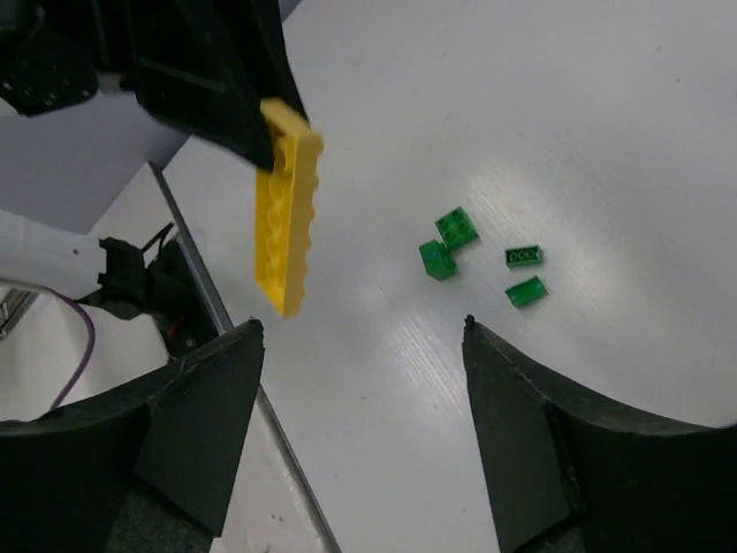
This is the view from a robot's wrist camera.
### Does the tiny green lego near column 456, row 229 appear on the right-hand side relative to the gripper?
Yes

